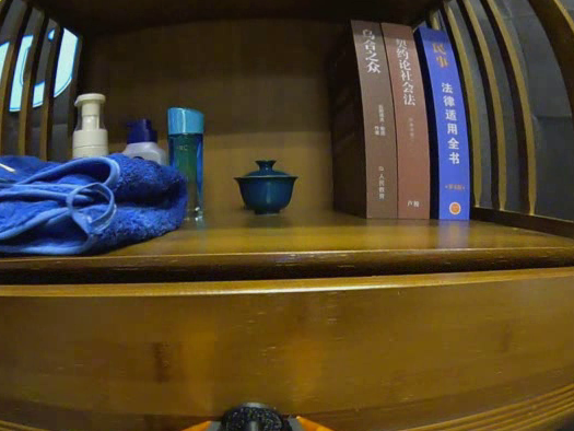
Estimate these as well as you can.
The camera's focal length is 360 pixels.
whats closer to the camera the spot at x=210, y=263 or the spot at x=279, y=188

The spot at x=210, y=263.

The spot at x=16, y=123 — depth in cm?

31.7 cm.

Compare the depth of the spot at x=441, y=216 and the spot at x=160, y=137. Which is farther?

The spot at x=160, y=137.

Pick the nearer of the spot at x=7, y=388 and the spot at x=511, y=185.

The spot at x=7, y=388.

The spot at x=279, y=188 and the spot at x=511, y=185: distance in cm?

26.1 cm.

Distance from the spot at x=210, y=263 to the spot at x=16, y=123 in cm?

35.2 cm.

